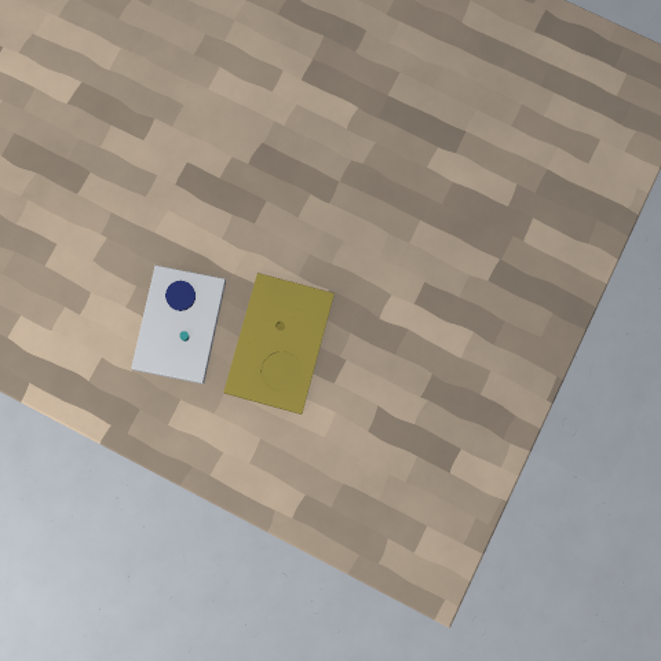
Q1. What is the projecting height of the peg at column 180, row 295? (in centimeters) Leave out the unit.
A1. 0.6

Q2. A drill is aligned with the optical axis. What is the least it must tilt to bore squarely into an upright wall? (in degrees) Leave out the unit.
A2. 79

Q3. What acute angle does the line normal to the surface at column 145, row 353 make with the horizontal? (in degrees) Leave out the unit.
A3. 90

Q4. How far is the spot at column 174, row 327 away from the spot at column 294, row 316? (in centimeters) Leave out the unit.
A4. 11.3

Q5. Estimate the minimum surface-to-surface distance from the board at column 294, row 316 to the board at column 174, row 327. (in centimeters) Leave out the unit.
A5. 2.1

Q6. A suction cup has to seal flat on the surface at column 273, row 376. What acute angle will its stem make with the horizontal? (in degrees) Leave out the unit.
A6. 89

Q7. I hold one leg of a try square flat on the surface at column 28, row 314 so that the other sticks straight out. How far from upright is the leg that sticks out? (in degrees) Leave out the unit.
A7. 0

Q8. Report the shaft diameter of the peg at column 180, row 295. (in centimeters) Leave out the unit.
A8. 2.8

